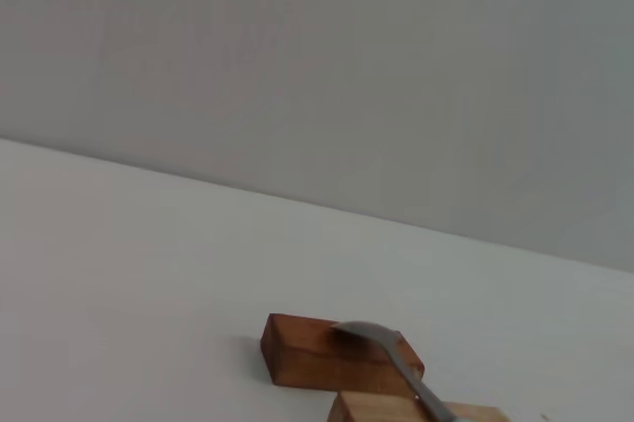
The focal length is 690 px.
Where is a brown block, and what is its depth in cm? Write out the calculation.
Pixel: (313, 356)
Endpoints: (261, 347), (389, 362)
Apparent size = √((389 - 261)² + (362 - 347)²) = 129 px
Real size ≈ 5.1 cm
Distance = focal length · real size / apparent size = 690 · 5.1 / 129 = 27.3 cm
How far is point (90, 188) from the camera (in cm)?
41.7
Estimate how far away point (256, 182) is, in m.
0.517
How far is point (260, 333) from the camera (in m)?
0.300
